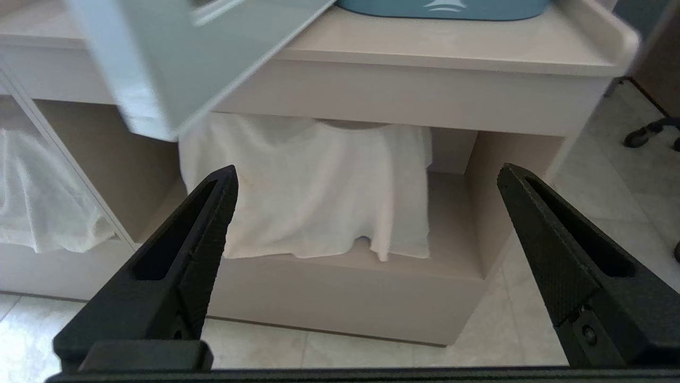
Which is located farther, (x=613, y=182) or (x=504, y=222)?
(x=613, y=182)

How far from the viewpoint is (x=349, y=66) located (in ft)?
1.418

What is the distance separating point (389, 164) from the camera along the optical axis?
65.7 cm

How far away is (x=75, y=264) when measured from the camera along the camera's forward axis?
92.2cm

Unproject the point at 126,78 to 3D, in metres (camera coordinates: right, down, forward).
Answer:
(-0.142, -0.073, 0.228)

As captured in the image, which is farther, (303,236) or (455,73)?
(303,236)

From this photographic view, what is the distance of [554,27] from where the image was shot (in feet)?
1.543

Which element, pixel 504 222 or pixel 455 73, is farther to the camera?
pixel 504 222

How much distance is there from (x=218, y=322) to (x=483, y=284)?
79.5 centimetres

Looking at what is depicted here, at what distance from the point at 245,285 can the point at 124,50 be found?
0.766 metres

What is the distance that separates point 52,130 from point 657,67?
2.594 metres

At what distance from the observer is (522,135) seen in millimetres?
619

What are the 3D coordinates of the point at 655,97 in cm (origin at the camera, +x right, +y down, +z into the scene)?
(174.8, -50.8, 191.5)

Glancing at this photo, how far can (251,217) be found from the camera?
771 millimetres

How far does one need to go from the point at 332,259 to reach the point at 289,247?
0.102 metres

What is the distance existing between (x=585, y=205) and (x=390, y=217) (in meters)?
1.183

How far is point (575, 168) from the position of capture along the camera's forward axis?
1589 millimetres

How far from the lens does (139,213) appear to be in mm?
825

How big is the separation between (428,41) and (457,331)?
79.9 cm

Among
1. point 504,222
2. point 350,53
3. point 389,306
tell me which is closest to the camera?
point 350,53

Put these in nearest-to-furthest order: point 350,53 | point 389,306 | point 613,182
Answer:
point 350,53 < point 389,306 < point 613,182

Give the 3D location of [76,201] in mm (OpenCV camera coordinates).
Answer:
(-633, 30, 823)

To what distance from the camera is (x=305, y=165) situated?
682 millimetres
